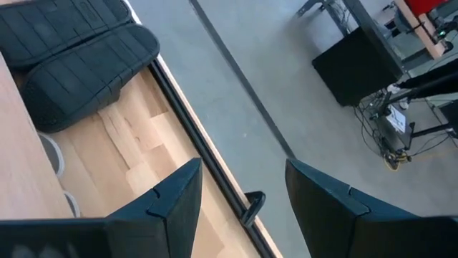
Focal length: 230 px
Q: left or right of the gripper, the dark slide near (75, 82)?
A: Left.
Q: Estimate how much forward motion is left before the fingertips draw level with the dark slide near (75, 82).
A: About 24.6 centimeters.
